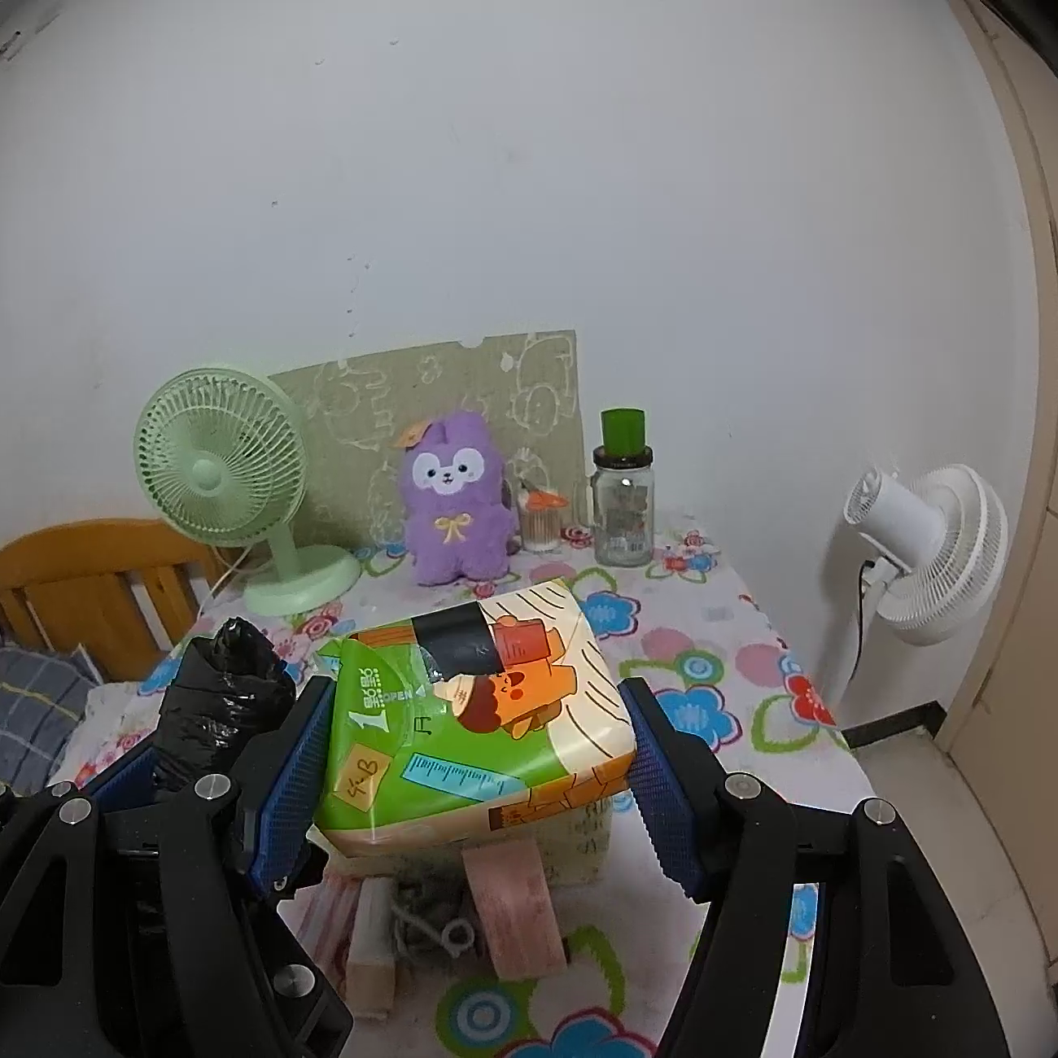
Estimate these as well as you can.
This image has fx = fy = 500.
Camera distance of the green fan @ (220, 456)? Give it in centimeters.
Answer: The green fan @ (220, 456) sits about 46.8 cm away.
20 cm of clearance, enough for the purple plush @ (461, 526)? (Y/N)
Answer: Y
